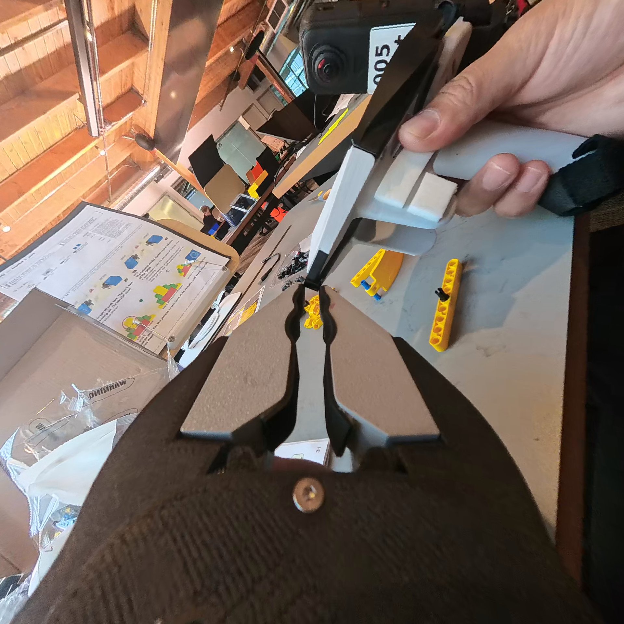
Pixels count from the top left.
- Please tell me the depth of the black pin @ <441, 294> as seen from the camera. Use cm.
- 16.7 cm
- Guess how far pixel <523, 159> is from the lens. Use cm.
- 13.6 cm
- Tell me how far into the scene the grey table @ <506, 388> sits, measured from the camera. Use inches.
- 4.9 in
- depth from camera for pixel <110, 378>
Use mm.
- 434 mm
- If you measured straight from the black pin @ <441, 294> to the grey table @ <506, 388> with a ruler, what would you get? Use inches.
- 2.5 in
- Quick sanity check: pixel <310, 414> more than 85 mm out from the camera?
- Yes
